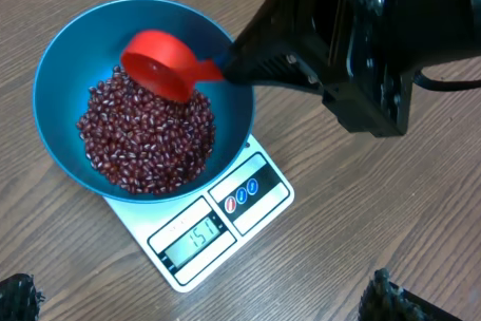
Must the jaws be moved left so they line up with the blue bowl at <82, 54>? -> Yes
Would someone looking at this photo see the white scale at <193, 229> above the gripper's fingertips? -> Yes
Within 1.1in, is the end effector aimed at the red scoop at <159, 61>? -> No
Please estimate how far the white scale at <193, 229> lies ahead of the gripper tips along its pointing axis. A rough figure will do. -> 20cm
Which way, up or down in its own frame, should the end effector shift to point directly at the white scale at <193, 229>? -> Down
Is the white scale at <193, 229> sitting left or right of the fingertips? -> Left
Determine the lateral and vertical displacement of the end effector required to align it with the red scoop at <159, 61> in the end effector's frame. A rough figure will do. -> 3cm to the left / 3cm up
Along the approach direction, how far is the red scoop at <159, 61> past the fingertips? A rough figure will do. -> 20cm
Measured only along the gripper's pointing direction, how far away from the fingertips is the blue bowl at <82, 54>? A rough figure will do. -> 23cm
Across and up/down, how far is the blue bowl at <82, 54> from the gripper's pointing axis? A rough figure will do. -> 10cm to the left / 4cm up
